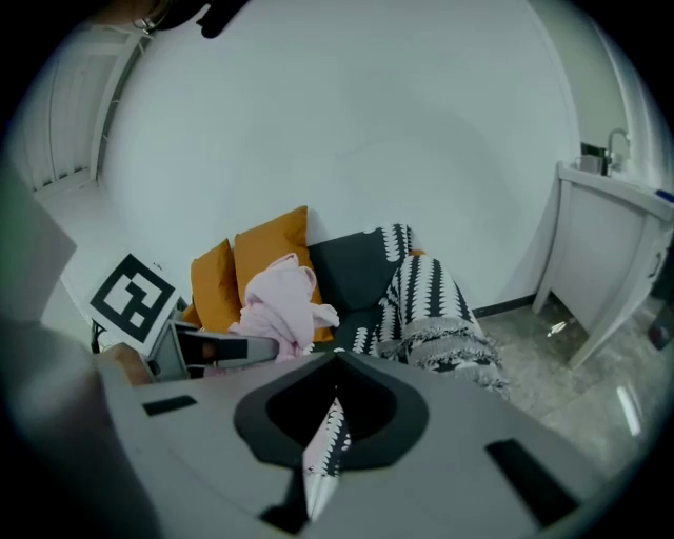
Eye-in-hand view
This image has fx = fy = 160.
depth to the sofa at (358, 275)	59 cm
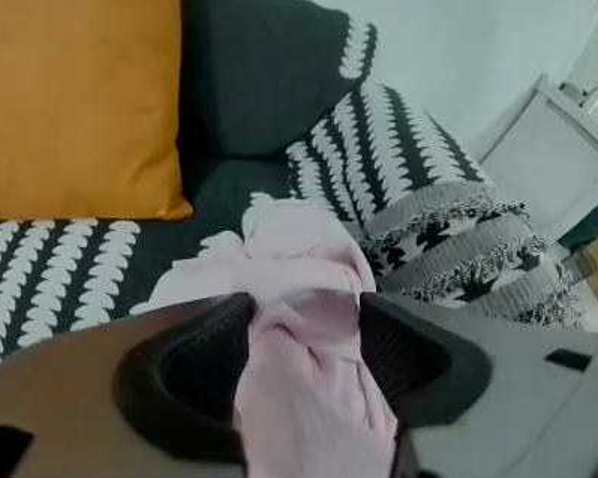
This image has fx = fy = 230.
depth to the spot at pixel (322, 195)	39 cm
